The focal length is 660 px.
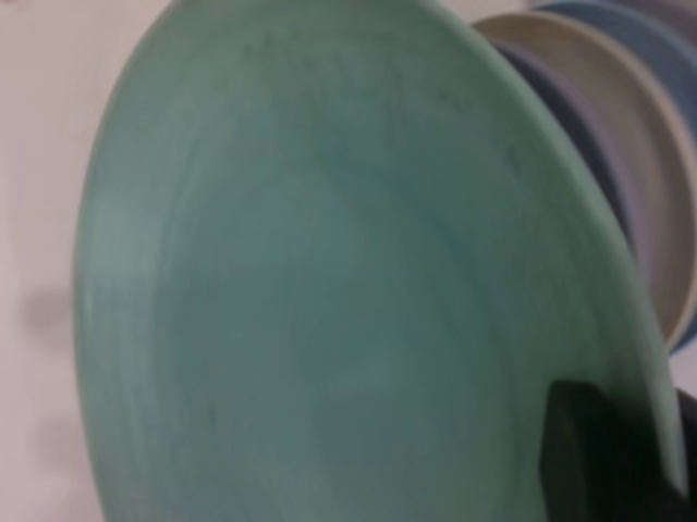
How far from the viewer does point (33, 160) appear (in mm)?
341

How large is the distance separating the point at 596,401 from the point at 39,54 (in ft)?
1.088

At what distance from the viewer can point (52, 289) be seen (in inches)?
13.51

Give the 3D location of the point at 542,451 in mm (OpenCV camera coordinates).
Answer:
(38, 35, 127)

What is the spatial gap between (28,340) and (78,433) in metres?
0.054

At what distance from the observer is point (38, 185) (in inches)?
13.46

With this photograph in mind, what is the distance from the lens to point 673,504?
82 millimetres

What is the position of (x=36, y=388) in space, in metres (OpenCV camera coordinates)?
(-0.155, 0.062, 0.338)

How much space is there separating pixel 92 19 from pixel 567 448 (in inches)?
13.48

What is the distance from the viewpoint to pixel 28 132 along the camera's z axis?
34.0cm

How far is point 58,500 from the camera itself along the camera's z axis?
341mm

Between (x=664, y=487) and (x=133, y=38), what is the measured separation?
1.153 feet

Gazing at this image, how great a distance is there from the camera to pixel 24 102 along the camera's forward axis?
340 mm

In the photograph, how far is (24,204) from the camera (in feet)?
1.111

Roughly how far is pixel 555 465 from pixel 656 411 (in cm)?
1.9

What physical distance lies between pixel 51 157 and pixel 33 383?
0.116 m

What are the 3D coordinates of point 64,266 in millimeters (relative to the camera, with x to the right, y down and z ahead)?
(-144, 0, 346)

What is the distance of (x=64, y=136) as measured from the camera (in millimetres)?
348
